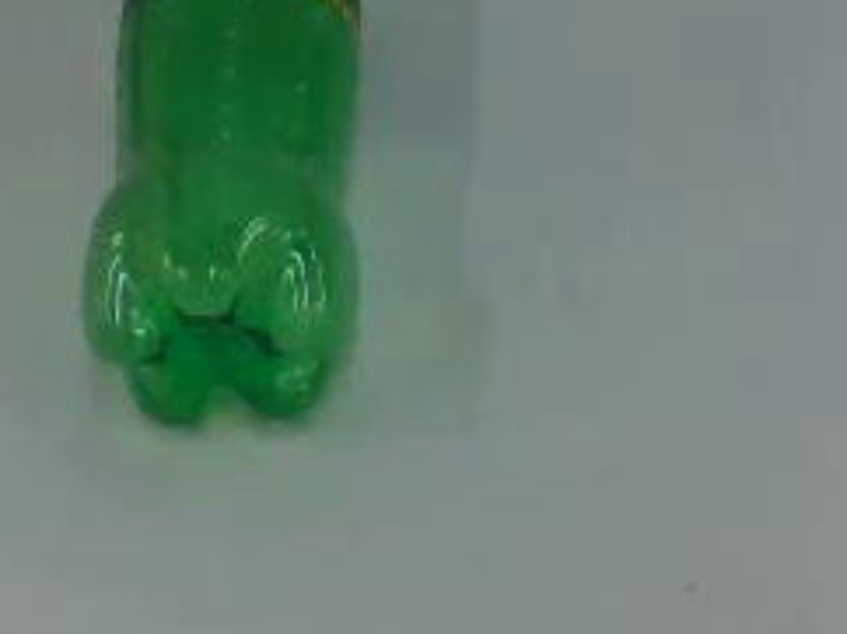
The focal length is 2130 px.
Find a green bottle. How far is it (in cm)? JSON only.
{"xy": [222, 264], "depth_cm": 45.4}
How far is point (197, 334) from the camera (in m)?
0.459
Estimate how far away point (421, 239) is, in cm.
52.3
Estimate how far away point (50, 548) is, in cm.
47.0
